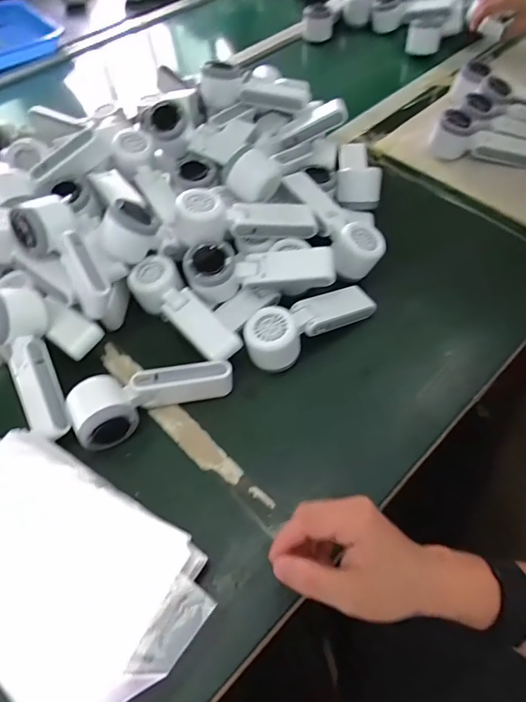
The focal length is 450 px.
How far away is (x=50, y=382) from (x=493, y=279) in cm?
56.5

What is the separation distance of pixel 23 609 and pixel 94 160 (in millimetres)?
507

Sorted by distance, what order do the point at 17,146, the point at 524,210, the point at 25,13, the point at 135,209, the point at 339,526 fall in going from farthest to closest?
the point at 25,13 > the point at 524,210 > the point at 17,146 > the point at 135,209 > the point at 339,526

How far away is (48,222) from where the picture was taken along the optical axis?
19.92 inches

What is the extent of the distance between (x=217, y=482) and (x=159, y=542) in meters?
0.085

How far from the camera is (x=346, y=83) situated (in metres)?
1.069

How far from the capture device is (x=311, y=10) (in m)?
0.942

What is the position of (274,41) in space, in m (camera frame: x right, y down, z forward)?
(0.024, -0.651, 0.959)

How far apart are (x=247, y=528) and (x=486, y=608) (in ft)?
0.665

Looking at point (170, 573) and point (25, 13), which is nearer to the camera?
point (170, 573)

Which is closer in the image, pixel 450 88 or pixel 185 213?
pixel 185 213

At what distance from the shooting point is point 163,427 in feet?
1.578

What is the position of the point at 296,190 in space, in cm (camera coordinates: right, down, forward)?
(4.2, -20.3, 57.7)

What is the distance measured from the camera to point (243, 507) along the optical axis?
0.436 m

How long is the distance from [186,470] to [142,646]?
15.8 centimetres

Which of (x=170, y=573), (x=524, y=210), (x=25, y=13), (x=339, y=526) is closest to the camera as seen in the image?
(x=339, y=526)

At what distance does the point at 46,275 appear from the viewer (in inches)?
20.50

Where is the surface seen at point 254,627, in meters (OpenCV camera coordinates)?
(-0.007, 0.236, 0.386)

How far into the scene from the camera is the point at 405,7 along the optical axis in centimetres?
90.4

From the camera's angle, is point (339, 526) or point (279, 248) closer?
point (339, 526)

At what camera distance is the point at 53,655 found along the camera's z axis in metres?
0.338

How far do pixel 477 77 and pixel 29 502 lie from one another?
2.836ft

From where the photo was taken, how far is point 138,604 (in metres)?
0.360
